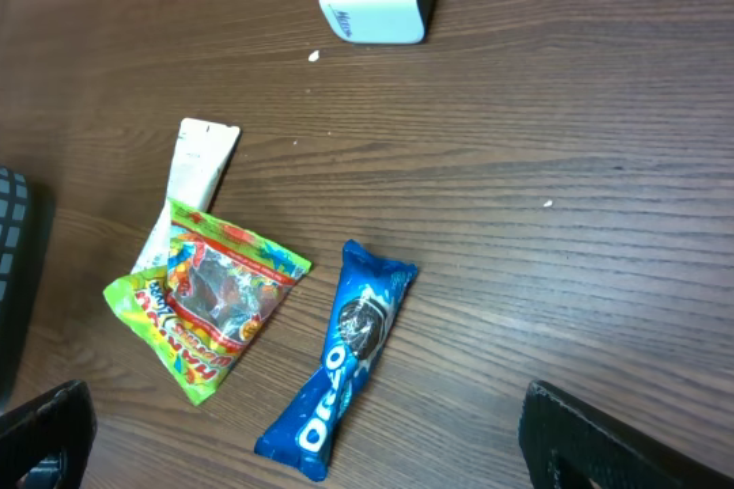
1. Viewed upside down, would the blue Oreo pack look higher in the photo than the white tube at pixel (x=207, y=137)?
Yes.
2. Would telling the robot to swing its gripper rightward in the camera frame send it toward it or away from it, with respect to the white tube?
Away from it.
3. Suppose the image is rotated 180 degrees. Which of the white tube or the blue Oreo pack would end up nearer the top edge?
The blue Oreo pack.
